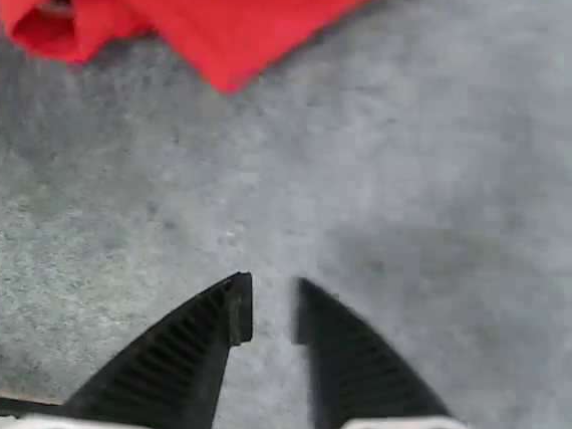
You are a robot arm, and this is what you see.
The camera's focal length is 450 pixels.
Question: What depth would a depth sensor at the camera report for the red shirt at (x=205, y=13)?
A. 30.2 cm B. 15.2 cm C. 21.5 cm
Answer: B

Question: What distance separates point (x=366, y=353) from the camera?
A. 16.9 cm B. 9.9 cm
Answer: B

Question: Which object lies further away from the lens, point (x=432, y=304) or point (x=405, y=67)?
A. point (x=405, y=67) B. point (x=432, y=304)
Answer: B

Question: In this image, which is closer: point (x=449, y=138) or point (x=252, y=373)?
A. point (x=449, y=138) B. point (x=252, y=373)
Answer: A

Question: Could you estimate how far point (x=26, y=118) is from the camera?
A. 28.4 cm B. 10.4 cm C. 46.9 cm D. 17.1 cm
Answer: D

Question: What depth does the camera see point (x=188, y=261) at?
A. 40.3 cm B. 19.6 cm
Answer: B

Question: distance from point (x=26, y=118) to the red shirt at (x=205, y=13)?
A. 4.8 cm B. 8.0 cm
Answer: B

